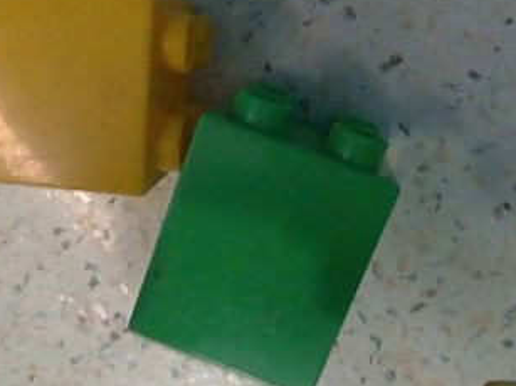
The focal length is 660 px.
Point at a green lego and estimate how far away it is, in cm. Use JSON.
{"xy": [283, 203], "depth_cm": 9.9}
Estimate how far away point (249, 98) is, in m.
0.101
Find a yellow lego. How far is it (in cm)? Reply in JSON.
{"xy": [51, 83], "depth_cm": 10.1}
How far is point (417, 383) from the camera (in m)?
0.135
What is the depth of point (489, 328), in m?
0.130
